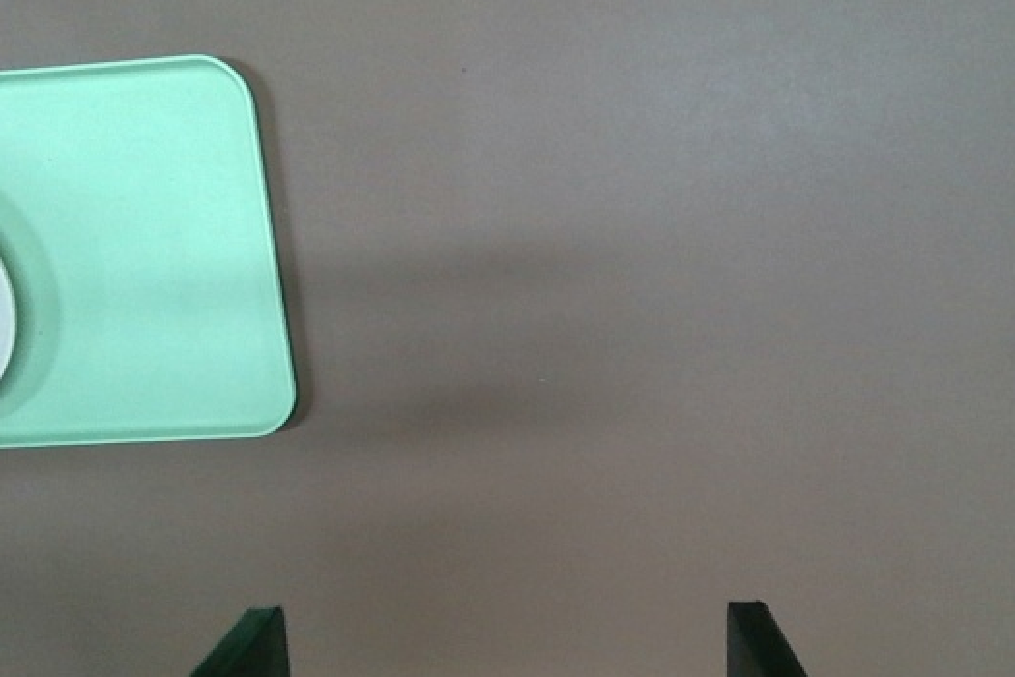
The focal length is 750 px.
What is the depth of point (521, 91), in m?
0.488
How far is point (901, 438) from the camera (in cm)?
52.4
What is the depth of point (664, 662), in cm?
57.8
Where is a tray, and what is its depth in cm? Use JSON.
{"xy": [113, 176], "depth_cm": 51.7}
